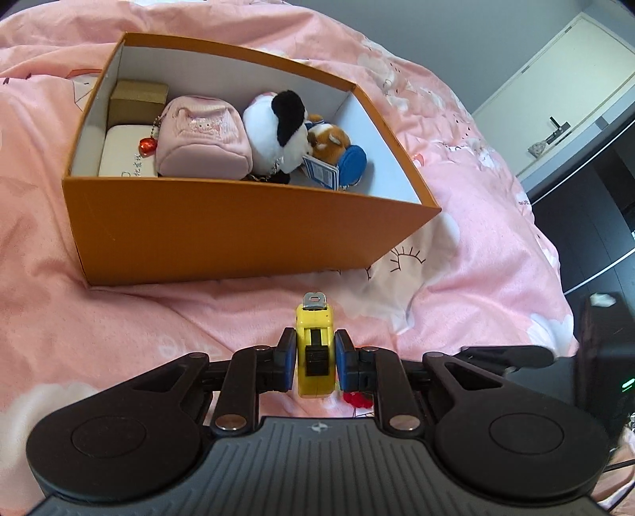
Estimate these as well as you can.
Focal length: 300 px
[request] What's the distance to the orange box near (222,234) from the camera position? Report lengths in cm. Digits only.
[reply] 18.7
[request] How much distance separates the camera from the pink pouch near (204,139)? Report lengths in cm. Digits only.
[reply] 22.9
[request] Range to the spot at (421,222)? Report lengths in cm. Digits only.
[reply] 27.7
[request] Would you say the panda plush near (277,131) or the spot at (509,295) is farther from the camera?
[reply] spot at (509,295)
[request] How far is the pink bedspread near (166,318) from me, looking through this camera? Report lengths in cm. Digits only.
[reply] 19.5
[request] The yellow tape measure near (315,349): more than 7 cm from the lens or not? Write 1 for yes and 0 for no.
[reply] 1
